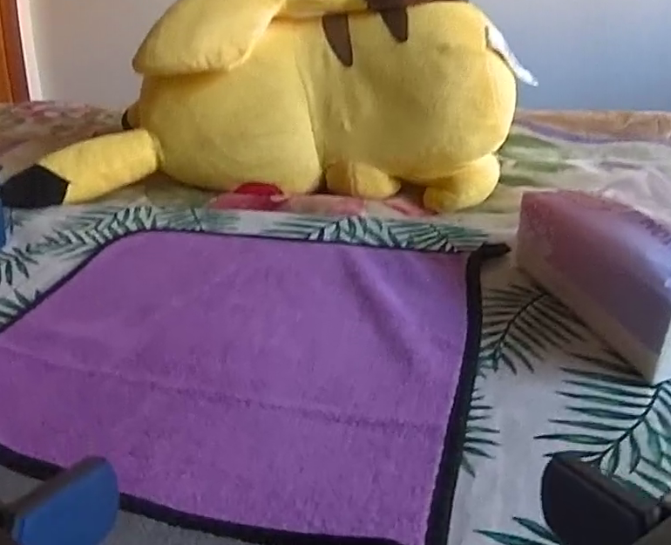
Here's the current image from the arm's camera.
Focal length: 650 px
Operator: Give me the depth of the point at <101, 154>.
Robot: 59.8 cm
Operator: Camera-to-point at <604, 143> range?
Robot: 75.0 cm
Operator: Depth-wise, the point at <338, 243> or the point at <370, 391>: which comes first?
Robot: the point at <370, 391>
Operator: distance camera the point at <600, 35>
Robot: 140.6 cm
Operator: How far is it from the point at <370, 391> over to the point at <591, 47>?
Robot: 140.6 cm
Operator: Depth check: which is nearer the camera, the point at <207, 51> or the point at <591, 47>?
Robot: the point at <207, 51>
